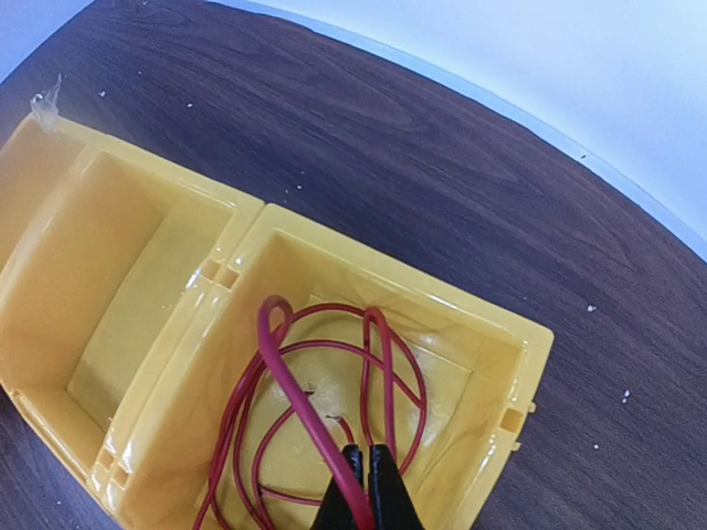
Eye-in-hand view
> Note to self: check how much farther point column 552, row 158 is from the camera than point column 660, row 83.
Roughly 7.0 cm
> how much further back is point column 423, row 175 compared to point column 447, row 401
Roughly 5.5 cm
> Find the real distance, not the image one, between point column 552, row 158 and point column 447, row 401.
Roughly 18.3 cm
